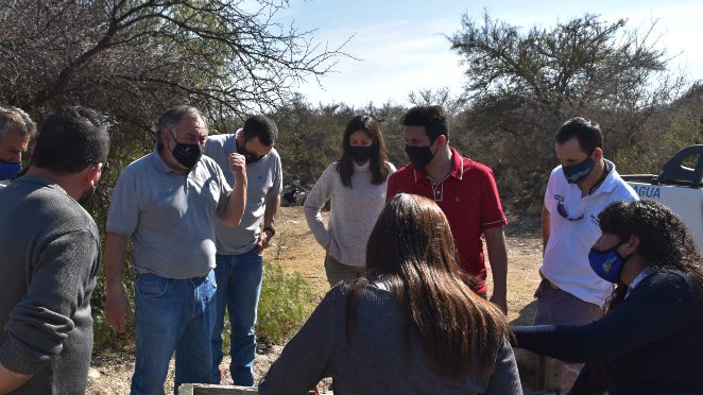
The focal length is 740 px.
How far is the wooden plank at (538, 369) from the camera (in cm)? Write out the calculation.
Opposite edges: (518, 371), (562, 371)
Physical size ≈ 20.6 cm
Apparent size = 562 - 518 = 44 px
Depth = focal length · physical size / apparent size = 740 · 20.6 / 44 = 346.5 cm
